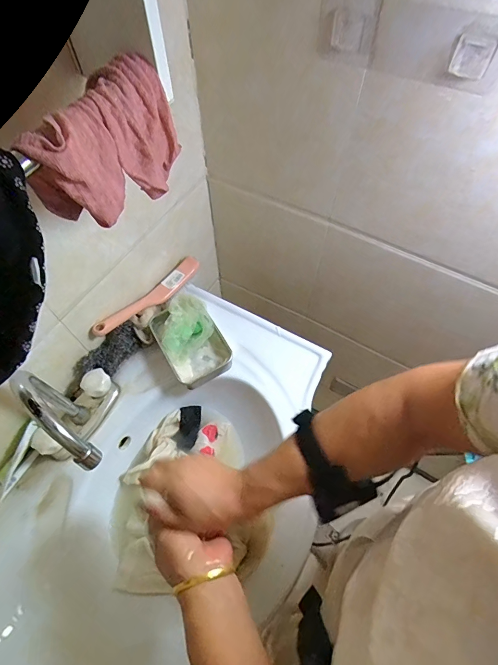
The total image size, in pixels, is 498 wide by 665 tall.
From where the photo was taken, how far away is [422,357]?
748mm

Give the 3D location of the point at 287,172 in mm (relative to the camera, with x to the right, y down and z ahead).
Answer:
(58, -241, 547)

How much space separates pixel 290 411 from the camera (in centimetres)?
58.4

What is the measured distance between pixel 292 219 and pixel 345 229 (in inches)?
3.79

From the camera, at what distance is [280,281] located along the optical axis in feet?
2.628

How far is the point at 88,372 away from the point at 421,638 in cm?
52.4

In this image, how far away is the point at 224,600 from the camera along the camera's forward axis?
1.094ft

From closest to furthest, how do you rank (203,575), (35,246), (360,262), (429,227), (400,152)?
(35,246) → (203,575) → (400,152) → (429,227) → (360,262)

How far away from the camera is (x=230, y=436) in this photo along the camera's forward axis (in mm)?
640

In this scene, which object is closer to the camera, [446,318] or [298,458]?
[298,458]

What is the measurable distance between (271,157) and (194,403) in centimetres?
42.4

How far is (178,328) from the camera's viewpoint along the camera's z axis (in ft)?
1.954

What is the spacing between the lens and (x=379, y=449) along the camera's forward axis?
0.329m

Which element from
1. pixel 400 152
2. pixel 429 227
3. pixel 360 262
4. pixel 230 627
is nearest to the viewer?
pixel 230 627

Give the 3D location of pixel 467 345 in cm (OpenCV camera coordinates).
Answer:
(39.3, 2.2, 65.9)

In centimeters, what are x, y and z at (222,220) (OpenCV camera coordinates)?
(-5.4, -22.5, 72.7)

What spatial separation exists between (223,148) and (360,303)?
38.2 cm

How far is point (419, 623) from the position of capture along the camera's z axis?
0.670ft

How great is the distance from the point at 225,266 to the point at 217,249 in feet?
0.176

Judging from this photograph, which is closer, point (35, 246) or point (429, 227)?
point (35, 246)

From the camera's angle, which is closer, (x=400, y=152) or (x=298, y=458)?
(x=298, y=458)

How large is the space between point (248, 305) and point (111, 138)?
65.3 cm

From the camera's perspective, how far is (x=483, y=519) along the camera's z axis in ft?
0.630
